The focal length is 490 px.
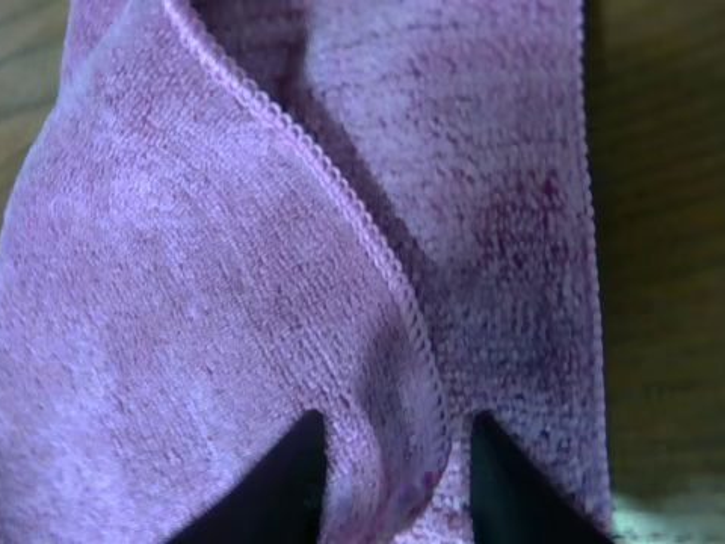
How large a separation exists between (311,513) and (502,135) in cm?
7.2

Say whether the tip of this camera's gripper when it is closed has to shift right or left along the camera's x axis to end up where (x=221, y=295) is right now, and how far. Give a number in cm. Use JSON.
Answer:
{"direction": "left", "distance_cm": 4.0}

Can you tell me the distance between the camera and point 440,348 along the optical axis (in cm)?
9.7

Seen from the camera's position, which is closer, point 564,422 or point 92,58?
point 564,422

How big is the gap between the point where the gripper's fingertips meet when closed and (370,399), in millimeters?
13

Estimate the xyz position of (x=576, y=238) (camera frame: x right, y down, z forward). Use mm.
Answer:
(38, -6, 85)

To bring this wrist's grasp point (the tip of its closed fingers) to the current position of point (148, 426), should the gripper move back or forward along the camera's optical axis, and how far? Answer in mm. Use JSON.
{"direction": "forward", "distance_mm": 45}

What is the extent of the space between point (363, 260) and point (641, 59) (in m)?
0.065

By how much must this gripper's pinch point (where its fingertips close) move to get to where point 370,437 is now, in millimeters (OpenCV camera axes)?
(-4, 1, 11)

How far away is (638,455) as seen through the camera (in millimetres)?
91

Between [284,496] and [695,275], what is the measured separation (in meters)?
0.079

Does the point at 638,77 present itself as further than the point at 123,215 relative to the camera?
No

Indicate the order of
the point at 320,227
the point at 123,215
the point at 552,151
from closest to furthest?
1. the point at 552,151
2. the point at 320,227
3. the point at 123,215

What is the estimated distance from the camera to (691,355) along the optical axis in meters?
0.086

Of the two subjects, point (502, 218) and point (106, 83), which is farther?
point (106, 83)

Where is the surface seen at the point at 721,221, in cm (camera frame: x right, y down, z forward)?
(6.4, -0.9, 8.2)

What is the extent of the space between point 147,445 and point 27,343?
5.0 centimetres

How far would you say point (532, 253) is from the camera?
8.8 centimetres

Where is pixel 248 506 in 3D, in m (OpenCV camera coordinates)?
(-0.014, 0.028, 0.060)

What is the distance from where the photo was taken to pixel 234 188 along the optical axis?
0.111 meters

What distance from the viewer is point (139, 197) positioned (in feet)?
0.400

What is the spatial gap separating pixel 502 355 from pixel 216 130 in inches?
2.98

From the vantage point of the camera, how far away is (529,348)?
0.303 ft

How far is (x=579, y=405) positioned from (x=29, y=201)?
0.144 meters

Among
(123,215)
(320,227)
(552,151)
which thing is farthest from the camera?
(123,215)

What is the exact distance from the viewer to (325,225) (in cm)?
10.4

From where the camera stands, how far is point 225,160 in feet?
0.358
